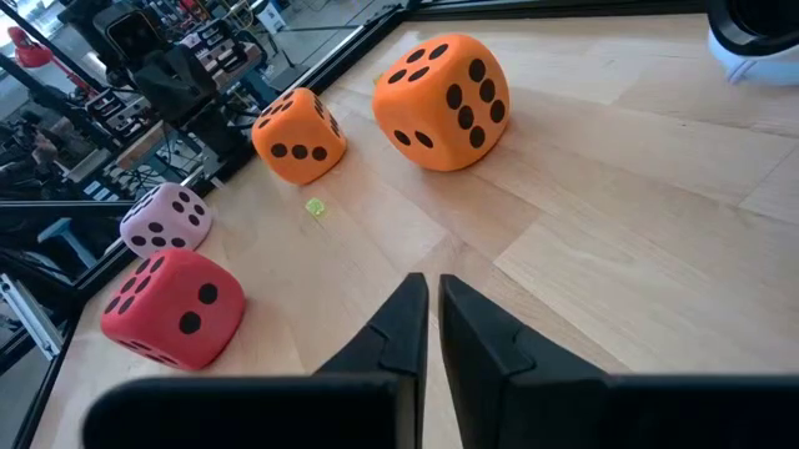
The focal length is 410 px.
Could you tell me the width of the orange die at (442, 95)?
Answer: ~10.1 centimetres
Tell me the width of the red die at (176, 306) in the real world.
Answer: ~9.8 centimetres
